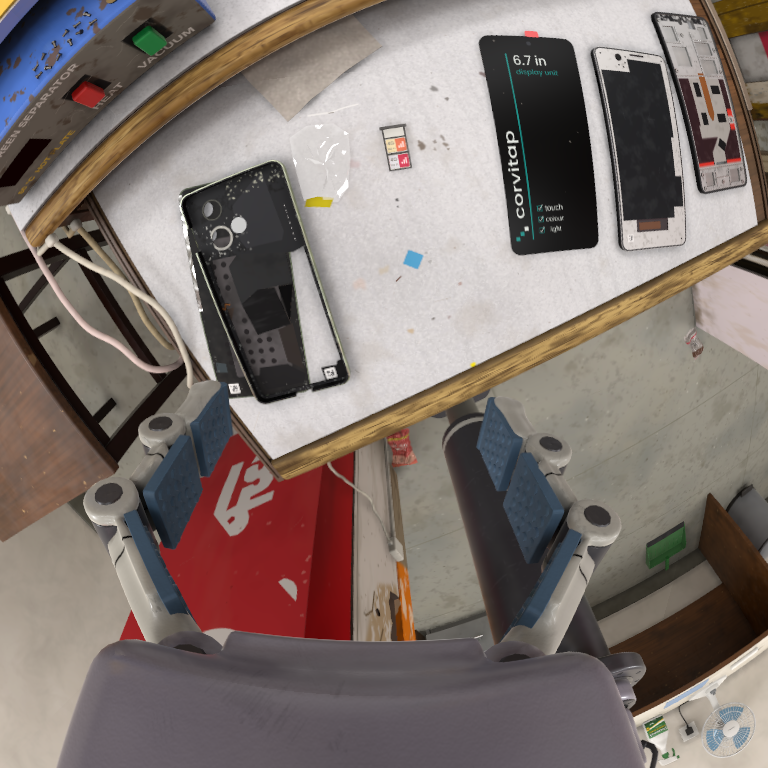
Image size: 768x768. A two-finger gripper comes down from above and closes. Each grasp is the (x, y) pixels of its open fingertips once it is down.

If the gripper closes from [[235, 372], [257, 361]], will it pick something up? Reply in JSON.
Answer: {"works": true}

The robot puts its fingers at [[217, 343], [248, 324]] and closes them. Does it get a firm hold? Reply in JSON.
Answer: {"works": true}

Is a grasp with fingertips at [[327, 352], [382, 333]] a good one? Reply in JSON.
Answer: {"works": false, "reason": "off_balance"}

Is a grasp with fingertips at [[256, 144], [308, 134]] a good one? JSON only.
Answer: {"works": false, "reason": "misses"}

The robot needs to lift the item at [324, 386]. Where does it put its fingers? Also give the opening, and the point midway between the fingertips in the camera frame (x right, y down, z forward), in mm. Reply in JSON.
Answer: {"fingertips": [[298, 279], [335, 268]], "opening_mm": 27, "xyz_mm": [-46, -74, 259]}

